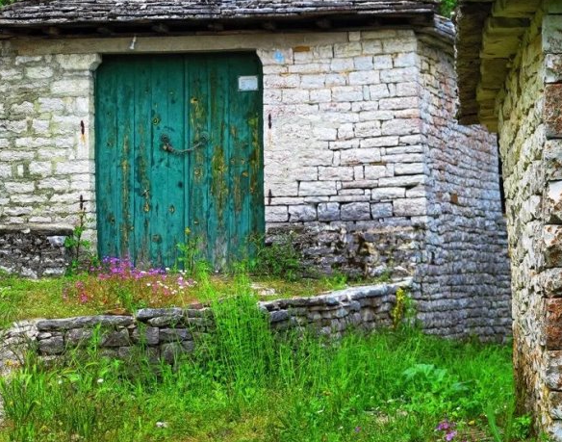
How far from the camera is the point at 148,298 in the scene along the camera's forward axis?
29.8ft

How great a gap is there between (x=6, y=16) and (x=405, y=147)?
4276mm

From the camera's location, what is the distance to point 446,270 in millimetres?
12198

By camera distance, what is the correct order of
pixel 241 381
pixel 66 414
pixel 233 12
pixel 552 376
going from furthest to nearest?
1. pixel 233 12
2. pixel 241 381
3. pixel 66 414
4. pixel 552 376

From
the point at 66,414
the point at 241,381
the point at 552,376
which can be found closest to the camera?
the point at 552,376

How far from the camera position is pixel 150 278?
9.41m

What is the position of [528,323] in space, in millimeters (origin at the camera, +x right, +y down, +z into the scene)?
(1325, 545, 6077)

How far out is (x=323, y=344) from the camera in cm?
931

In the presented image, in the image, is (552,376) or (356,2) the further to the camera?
(356,2)

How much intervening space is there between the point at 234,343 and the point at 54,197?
13.3ft

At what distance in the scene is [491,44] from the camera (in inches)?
241

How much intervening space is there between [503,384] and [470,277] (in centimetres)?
526

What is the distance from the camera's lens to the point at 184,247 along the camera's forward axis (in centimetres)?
1113

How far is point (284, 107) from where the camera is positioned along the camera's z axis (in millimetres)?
11543

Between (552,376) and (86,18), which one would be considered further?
(86,18)

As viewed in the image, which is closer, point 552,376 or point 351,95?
point 552,376

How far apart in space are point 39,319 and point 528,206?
4138mm

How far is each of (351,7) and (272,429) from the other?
5.54 m

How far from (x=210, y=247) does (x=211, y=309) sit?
3193 mm

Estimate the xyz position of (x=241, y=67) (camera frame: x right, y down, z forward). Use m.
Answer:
(-0.42, -1.60, 11.74)

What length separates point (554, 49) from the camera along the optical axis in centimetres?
494

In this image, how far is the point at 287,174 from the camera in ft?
37.9

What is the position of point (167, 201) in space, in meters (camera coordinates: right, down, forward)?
(-1.19, -0.20, 11.84)
